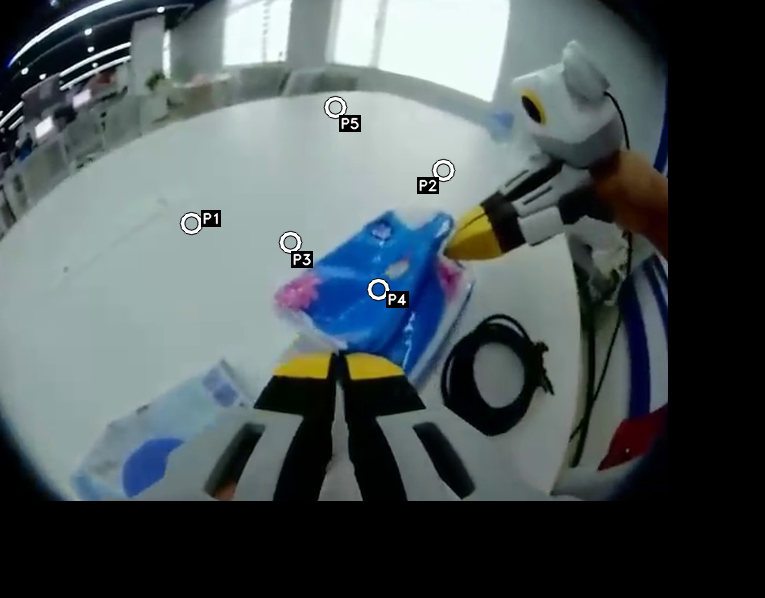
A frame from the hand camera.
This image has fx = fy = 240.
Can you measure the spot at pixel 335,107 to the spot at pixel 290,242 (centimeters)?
76.5

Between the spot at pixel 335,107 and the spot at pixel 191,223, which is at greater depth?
spot at pixel 335,107

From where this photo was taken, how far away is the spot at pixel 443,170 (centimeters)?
44.9

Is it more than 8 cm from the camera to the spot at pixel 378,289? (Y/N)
Y.

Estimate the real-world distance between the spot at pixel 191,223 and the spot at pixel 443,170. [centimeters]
47.0

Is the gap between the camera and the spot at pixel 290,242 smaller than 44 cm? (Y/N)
Y.

